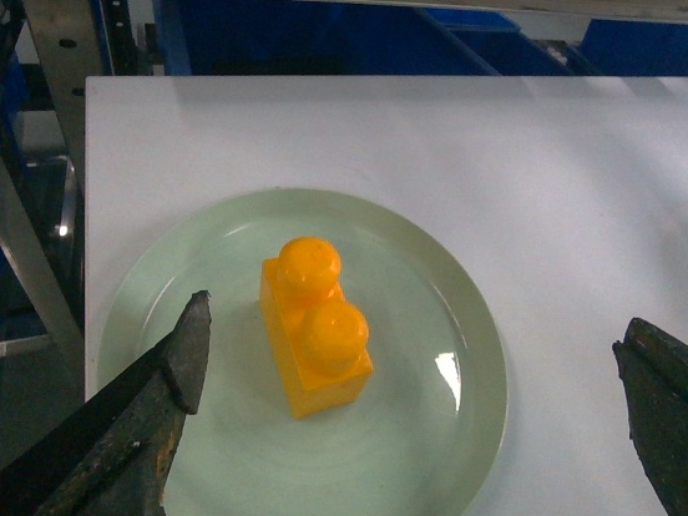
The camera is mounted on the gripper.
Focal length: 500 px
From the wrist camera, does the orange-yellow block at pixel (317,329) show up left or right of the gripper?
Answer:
Left, as far as I can tell.
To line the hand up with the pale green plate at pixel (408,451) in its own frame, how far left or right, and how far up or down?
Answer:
The sideways and vertical offset from the gripper's axis to the pale green plate at pixel (408,451) is 1.1 centimeters to the right and 12.9 centimeters down.
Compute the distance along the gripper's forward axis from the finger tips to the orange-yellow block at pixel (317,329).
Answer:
Still 6.9 centimeters.
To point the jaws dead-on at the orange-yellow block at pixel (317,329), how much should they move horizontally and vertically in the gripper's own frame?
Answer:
The gripper should go 2.6 centimeters to the left and 5.8 centimeters down.
